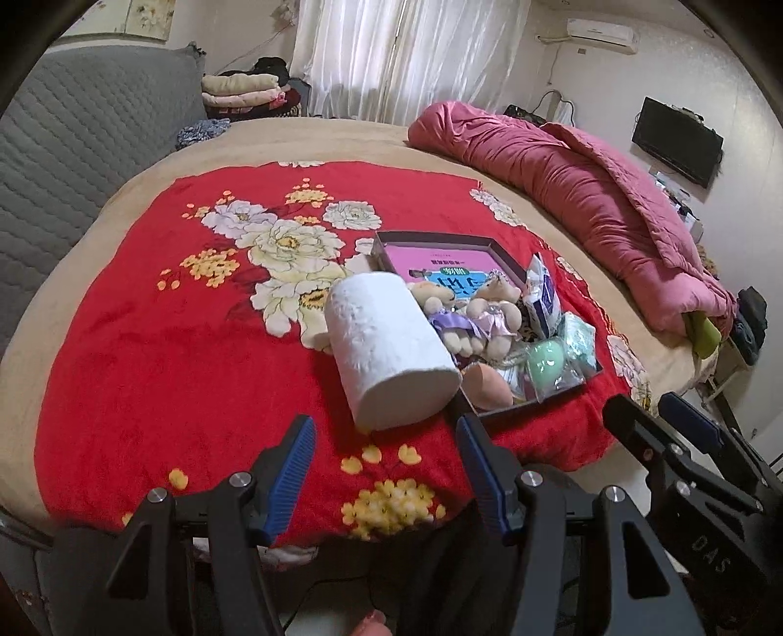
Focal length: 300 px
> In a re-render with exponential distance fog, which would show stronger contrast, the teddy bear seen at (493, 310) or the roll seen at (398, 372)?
the roll
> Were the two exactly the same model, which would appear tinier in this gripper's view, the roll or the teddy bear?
the teddy bear
